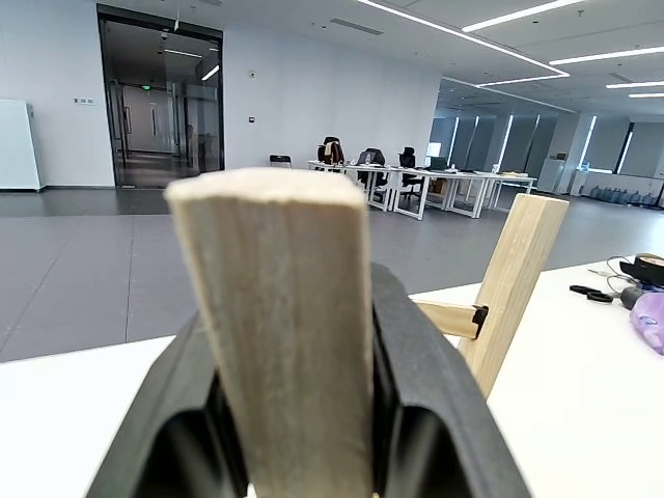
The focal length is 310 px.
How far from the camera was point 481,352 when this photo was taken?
0.678ft

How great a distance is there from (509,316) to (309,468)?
188 millimetres

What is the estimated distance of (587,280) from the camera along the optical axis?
2.510 ft

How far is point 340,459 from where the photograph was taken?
0.205 feet

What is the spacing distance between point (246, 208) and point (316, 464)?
5.3cm

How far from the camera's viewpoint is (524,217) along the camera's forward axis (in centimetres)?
20.3

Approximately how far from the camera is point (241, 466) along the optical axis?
6.2 cm

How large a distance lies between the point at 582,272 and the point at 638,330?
32.2 centimetres

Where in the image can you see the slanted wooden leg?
[281, 333]

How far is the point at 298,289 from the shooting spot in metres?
0.052

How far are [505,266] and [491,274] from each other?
0.037 feet

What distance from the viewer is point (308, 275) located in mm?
51

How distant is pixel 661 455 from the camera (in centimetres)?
29.4

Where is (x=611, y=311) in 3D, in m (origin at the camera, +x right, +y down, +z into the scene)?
(0.551, 0.097, 0.616)

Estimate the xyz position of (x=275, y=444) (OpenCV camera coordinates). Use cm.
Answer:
(-1.1, 3.6, 6.2)
